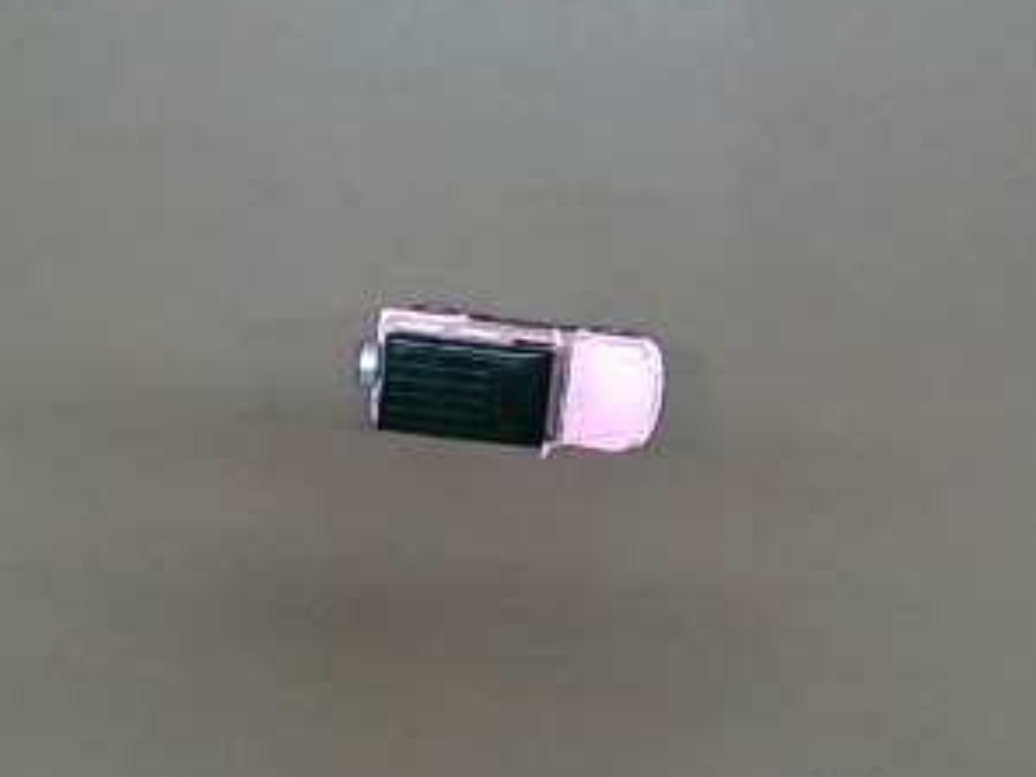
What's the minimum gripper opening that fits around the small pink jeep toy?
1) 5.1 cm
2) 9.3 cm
1
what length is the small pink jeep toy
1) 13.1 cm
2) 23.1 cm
1
